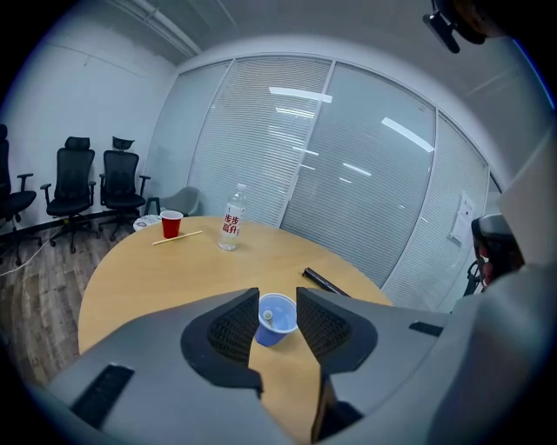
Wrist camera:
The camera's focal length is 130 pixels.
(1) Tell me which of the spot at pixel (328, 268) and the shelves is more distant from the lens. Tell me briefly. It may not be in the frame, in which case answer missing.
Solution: missing
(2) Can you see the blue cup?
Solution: Yes
